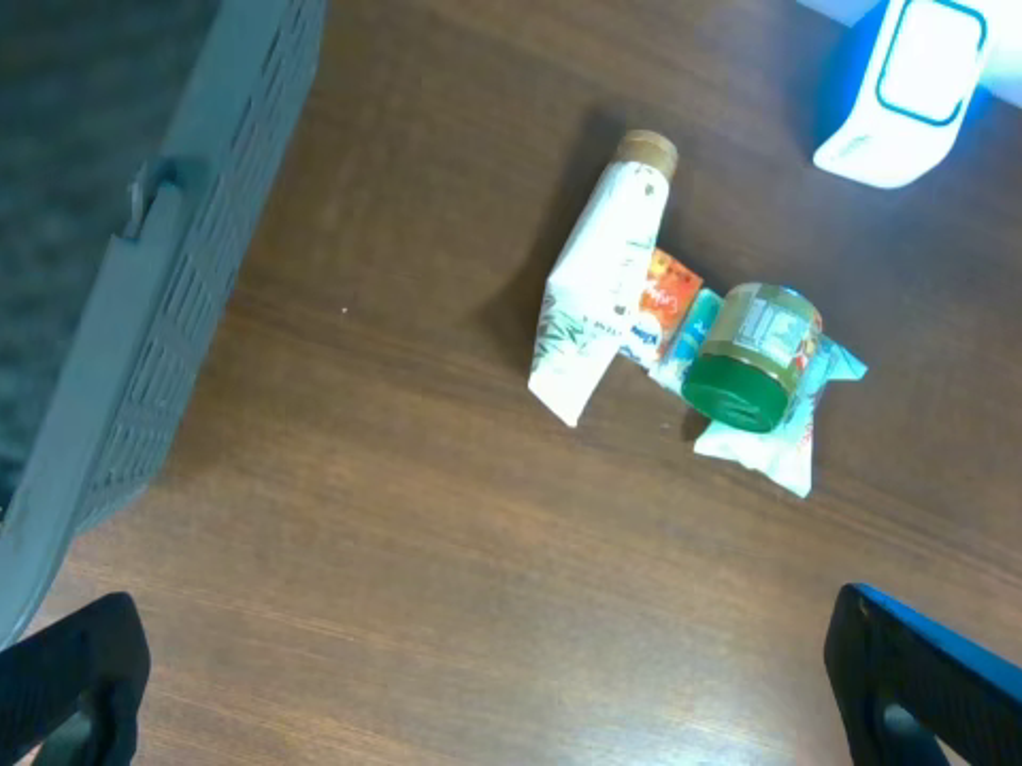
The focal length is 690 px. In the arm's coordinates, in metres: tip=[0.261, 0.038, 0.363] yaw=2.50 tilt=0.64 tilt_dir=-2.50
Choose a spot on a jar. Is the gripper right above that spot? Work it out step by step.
Jar: pixel (761, 341)
Going straight down, the gripper lands at: (372, 520)
Offset right in the image ≈ 0.234 m
Offset up in the image ≈ 0.113 m
Image right, in the arm's axes = (cos(yaw), sin(yaw)) = (cos(2.50), sin(2.50)) = (-0.801, 0.598)
Image up, in the arm's axes = (-sin(yaw), cos(yaw)) = (-0.598, -0.801)
Move = offset right * image right + offset up * image up = 0.234 * (-0.801, 0.598) + 0.113 * (-0.598, -0.801) = (-0.255, 0.049) m
New position = tip + move = (0.261, 0.038) + (-0.255, 0.049) = (0.006, 0.087) m
Length of the move = sqrt((-0.255)^2 + 0.049^2) = 0.260 m
Lined up (within 0.02 m)? 0.260 >= 0.02, so no
